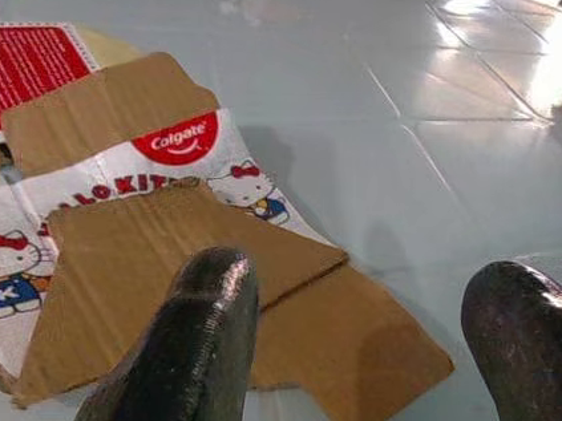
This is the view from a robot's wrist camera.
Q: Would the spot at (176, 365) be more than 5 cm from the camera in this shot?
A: yes
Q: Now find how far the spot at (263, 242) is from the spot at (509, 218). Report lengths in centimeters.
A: 11.5
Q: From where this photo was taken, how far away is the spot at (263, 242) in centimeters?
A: 17.8
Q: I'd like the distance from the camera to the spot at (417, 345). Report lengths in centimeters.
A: 15.4
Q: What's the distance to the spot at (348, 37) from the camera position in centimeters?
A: 37.1
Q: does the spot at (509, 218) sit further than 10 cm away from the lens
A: yes
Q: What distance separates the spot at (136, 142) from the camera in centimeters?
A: 20.3
